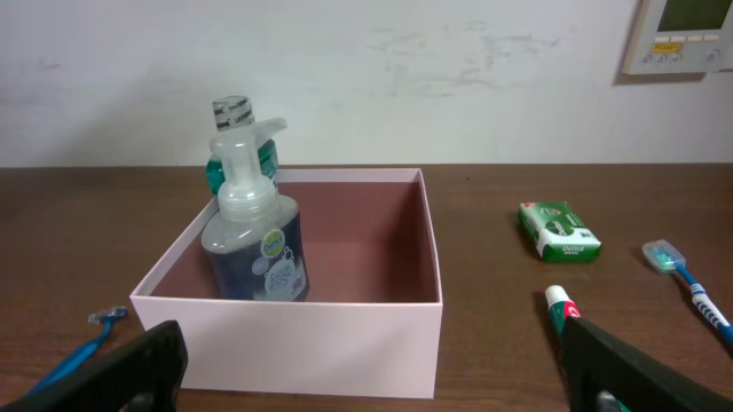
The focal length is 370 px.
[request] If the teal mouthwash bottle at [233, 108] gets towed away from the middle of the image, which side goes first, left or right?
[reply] left
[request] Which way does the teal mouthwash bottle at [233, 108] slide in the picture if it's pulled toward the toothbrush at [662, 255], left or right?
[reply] right
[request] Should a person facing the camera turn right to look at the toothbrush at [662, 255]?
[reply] no
